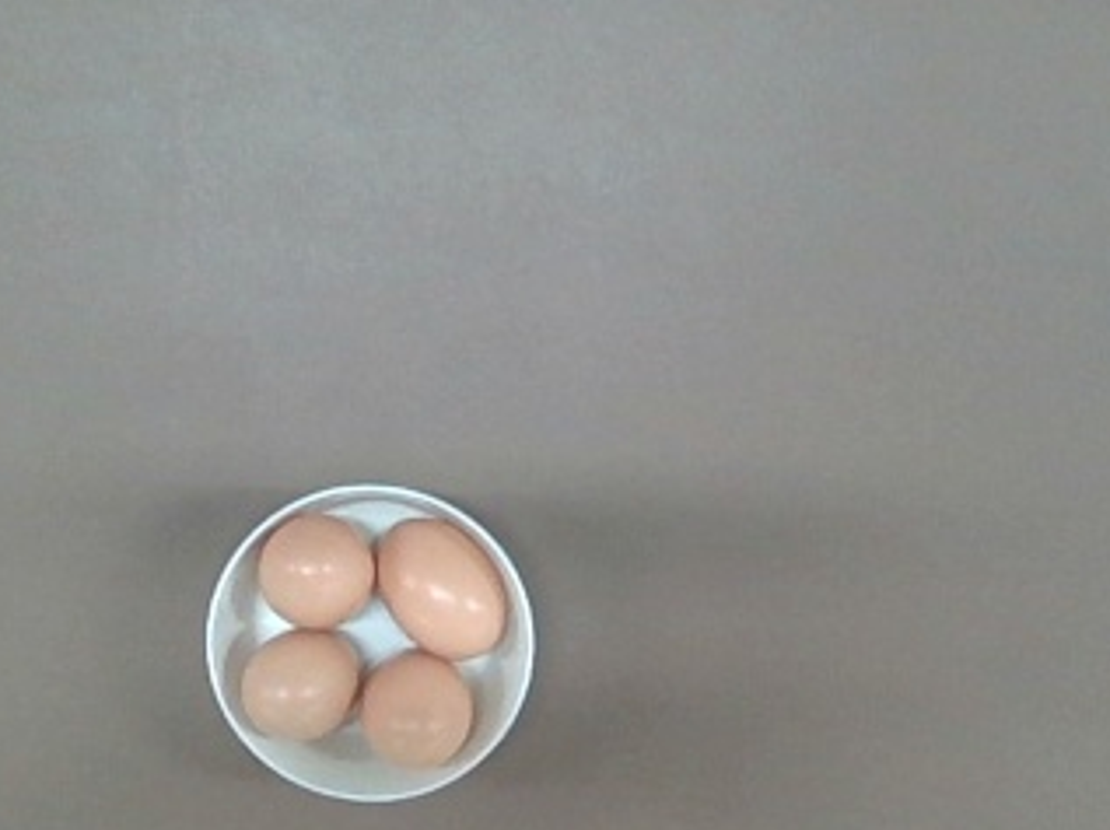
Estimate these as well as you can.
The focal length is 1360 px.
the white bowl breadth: 12 cm
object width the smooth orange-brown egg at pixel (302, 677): 4 cm
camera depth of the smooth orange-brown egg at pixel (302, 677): 49 cm
